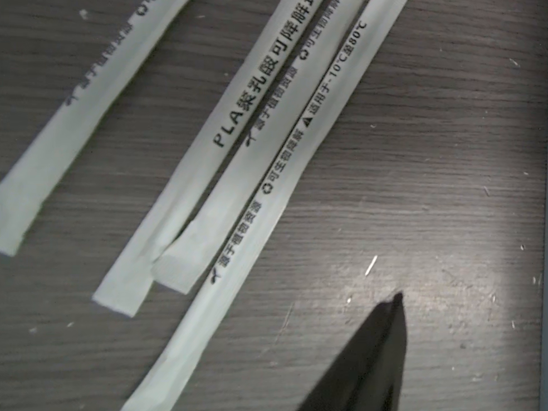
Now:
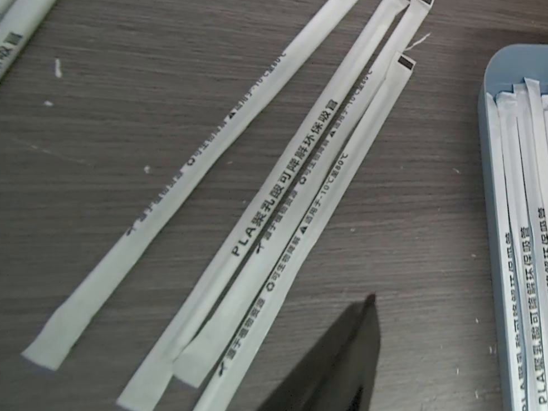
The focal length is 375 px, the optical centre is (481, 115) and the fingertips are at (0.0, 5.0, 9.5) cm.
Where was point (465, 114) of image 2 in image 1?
out of view
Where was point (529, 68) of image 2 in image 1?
out of view
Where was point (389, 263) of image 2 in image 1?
[418, 172]
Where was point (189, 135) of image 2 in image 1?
out of view
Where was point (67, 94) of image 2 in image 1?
out of view
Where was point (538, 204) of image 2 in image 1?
out of view
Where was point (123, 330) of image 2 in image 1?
[87, 219]
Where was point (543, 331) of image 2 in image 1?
out of view
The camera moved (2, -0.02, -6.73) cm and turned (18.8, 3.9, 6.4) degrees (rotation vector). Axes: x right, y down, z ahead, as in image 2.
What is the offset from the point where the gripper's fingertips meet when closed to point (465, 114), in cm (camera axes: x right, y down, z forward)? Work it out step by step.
In image 1: out of view, so can't triangulate
Depth by eye ≈ 25.3 cm
Right of the camera = (x - centre x) * depth / focal length = (465 - 481) * 25.3 / 375 = -1.1 cm
Down from the camera = (y - centre y) * depth / focal length = (114 - 115) * 25.3 / 375 = -0.1 cm
From the fingertips = (right, down, depth) - fingertips = (-1.1, -0.1, 25.3) - (0.0, 5.0, 9.5) = (-1.1, -5.1, 15.8) cm
Between the fingers? no
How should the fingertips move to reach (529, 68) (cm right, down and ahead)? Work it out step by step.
In image 1: out of view, so can't triangulate
Depth by eye ≈ 25.3 cm
Right of the camera ≈ 3.3 cm
Down from the camera ≈ -3.0 cm
From the fingertips = (right, down, depth) - fingertips = (3.3, -3.0, 25.3) - (0.0, 5.0, 9.5) = (3.3, -8.0, 15.8) cm
Between the fingers? no
